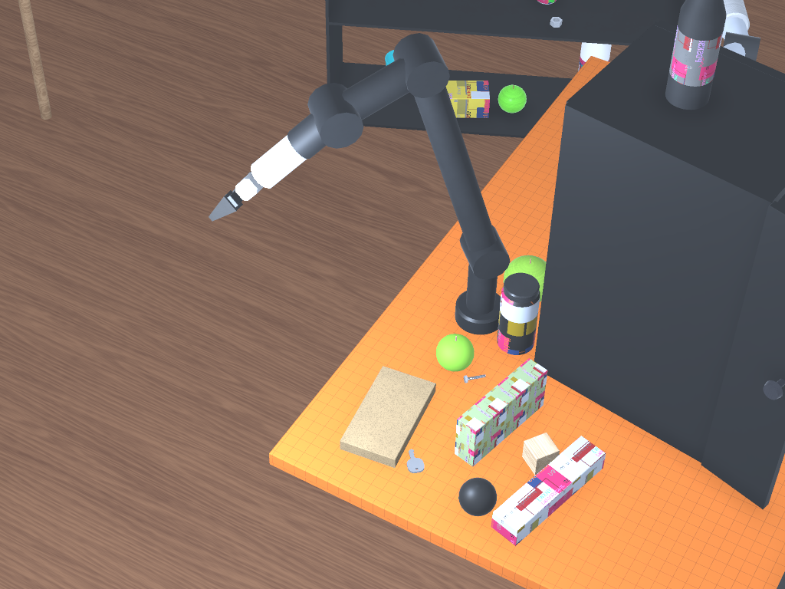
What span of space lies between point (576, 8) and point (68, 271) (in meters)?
1.415

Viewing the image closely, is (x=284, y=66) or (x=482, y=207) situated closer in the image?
(x=482, y=207)

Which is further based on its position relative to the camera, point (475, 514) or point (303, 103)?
point (303, 103)

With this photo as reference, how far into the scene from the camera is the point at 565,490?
2.228 meters

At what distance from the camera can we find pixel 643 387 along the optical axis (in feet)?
7.524

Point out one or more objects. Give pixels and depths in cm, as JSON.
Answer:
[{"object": "key", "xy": [415, 463], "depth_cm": 229.6}, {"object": "box", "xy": [547, 490], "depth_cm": 222.3}]

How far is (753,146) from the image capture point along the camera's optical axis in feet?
6.550

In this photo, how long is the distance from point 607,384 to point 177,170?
5.839 ft

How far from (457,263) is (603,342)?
397 mm

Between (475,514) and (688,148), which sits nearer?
(688,148)

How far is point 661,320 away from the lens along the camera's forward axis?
7.152 feet

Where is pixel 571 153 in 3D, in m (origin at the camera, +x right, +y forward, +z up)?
(0.249, 2.099, 0.196)

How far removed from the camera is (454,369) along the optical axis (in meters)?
2.406

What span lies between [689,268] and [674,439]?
35.0 centimetres

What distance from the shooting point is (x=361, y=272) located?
357.8cm

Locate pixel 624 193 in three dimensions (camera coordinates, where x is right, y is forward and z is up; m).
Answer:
(0.320, 2.078, 0.139)

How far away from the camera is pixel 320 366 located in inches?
132.65

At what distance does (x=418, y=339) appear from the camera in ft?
8.136
